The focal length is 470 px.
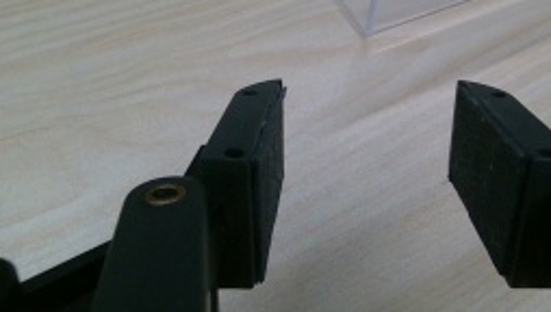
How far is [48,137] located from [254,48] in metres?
0.08

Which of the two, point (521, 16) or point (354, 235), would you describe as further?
point (521, 16)

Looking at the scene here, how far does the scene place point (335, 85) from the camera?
0.17m

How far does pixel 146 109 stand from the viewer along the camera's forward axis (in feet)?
0.55

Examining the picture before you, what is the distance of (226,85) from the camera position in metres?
0.17

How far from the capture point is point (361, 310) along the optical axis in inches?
5.26

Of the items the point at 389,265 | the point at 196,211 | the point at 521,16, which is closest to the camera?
the point at 196,211

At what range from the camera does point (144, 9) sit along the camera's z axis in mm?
190

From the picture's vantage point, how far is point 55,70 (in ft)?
0.58

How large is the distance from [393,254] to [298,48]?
8.5 centimetres

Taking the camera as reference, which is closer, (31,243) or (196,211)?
(196,211)

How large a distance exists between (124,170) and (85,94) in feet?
0.11

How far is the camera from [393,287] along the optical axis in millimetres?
136

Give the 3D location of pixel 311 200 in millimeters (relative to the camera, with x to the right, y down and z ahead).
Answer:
(12, 14, 150)

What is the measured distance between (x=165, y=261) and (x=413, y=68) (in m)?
0.14

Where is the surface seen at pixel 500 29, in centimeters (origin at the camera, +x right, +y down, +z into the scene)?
(9.2, -5.2, 18.0)

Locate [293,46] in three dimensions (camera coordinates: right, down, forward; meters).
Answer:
(0.007, -0.042, 0.179)

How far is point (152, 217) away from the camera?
7.1cm

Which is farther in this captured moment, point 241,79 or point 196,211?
point 241,79

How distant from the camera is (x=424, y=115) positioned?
0.16 metres

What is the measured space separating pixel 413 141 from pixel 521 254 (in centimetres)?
8.1

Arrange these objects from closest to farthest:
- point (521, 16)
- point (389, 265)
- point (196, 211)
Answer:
1. point (196, 211)
2. point (389, 265)
3. point (521, 16)

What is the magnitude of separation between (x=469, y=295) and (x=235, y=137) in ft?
0.30
